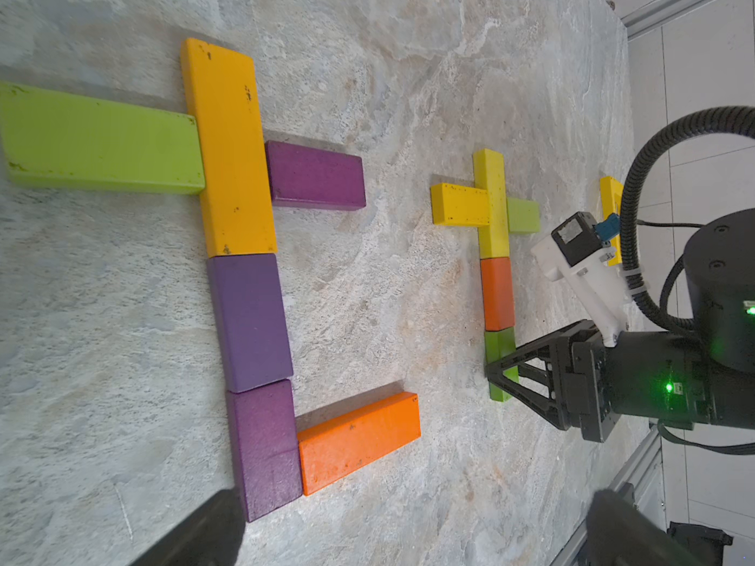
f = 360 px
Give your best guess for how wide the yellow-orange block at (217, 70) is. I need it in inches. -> 1.1 in
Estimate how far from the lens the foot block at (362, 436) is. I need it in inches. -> 8.5 in
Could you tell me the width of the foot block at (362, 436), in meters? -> 0.032 m
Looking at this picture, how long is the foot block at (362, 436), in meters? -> 0.082 m
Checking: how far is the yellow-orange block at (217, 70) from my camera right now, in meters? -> 0.165 m
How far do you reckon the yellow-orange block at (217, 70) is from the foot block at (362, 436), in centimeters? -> 19.0 cm
